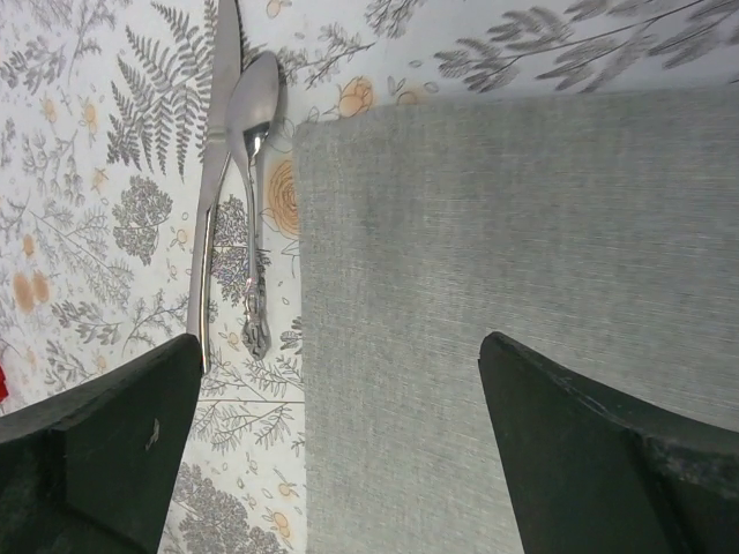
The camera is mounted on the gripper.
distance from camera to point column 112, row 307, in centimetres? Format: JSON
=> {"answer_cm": 36.7}
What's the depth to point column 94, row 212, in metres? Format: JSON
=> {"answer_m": 0.357}
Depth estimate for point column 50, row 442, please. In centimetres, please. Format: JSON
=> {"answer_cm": 7.2}
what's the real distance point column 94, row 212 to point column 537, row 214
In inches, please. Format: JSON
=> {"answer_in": 12.4}
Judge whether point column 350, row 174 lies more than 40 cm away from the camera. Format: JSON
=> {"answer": false}
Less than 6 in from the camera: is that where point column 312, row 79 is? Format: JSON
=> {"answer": false}
